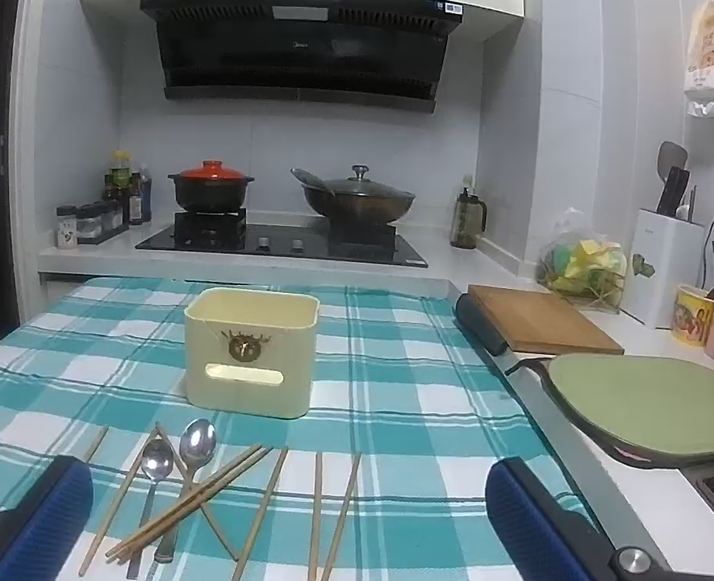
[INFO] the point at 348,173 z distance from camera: 159.5 centimeters
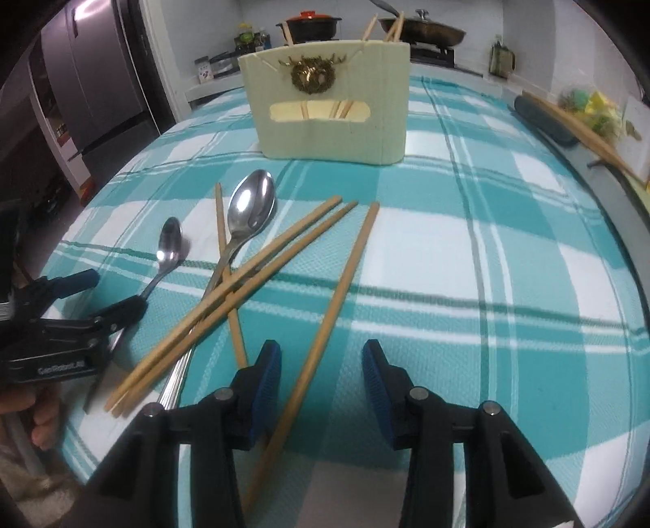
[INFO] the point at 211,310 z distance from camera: 14.1 centimeters
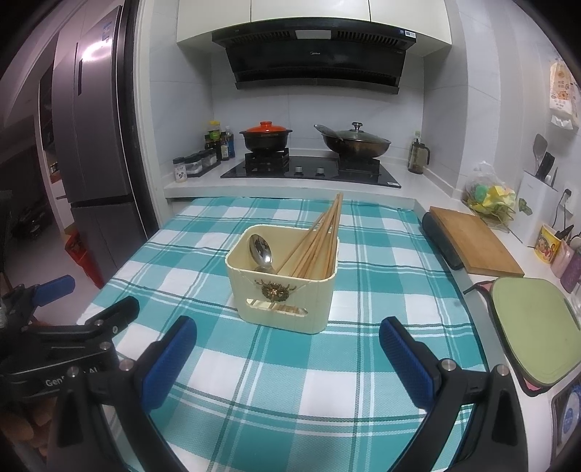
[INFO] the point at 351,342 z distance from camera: 33.2 centimeters
